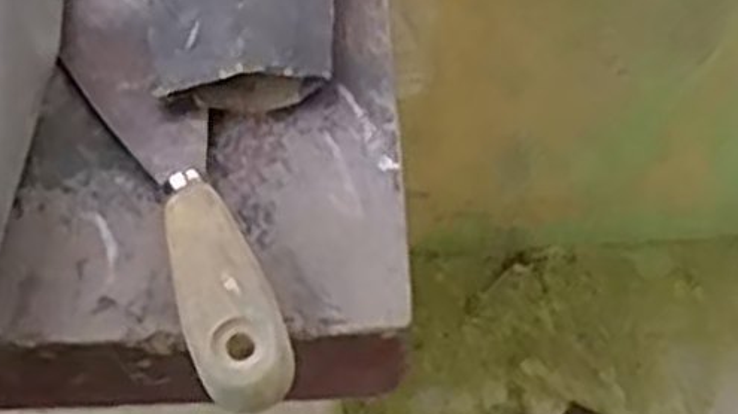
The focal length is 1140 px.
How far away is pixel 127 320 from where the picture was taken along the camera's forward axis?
0.386 metres

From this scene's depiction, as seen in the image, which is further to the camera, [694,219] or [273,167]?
[694,219]

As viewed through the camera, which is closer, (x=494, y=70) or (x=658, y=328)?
(x=494, y=70)

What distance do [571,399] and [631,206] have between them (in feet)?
0.746

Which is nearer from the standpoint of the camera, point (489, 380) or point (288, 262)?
point (288, 262)

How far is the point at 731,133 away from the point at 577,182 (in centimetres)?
16.4

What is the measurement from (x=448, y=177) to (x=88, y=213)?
2.725ft

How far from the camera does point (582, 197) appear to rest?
1.275m

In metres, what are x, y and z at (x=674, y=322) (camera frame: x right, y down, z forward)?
(0.350, 0.133, 1.333)

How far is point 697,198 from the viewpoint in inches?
50.72

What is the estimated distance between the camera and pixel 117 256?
0.396m

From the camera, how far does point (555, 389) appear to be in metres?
1.302

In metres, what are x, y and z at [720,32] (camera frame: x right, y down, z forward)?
(0.320, -0.160, 1.058)

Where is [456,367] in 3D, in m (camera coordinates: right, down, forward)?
(0.099, 0.183, 1.309)

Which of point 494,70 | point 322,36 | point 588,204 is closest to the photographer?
point 322,36

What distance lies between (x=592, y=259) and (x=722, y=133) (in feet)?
0.805

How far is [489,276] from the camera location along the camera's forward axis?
136.5 cm

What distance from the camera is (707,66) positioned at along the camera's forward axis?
1097mm

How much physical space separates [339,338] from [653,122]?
0.845 m

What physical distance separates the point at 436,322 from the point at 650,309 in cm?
25.1

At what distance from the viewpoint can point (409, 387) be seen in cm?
128.8

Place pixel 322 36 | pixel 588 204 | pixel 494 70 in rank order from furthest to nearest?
pixel 588 204
pixel 494 70
pixel 322 36

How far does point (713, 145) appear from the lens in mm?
1201
